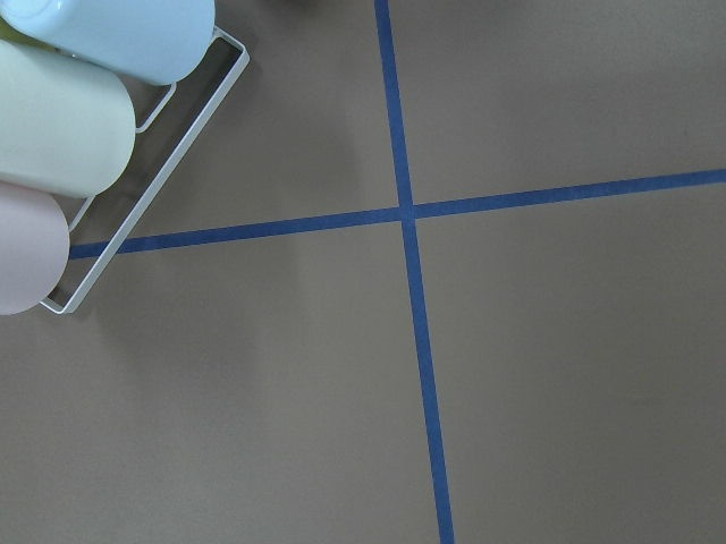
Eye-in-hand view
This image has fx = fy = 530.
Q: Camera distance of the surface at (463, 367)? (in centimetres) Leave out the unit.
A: 37.2
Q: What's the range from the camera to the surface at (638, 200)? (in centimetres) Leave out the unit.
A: 37.6
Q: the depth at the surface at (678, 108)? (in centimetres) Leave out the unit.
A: 37.8
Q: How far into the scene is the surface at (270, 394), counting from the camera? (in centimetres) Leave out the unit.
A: 37.2
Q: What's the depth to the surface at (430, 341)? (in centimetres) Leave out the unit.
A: 37.3
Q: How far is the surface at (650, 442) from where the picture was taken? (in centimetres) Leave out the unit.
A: 36.9
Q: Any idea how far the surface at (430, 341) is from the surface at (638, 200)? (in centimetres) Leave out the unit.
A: 17.9
